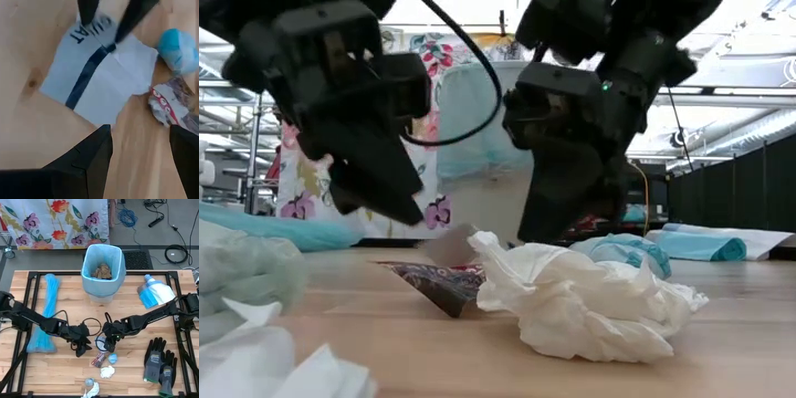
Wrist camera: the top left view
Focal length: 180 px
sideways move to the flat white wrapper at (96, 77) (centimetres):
3.4 left
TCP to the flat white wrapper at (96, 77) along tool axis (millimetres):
47
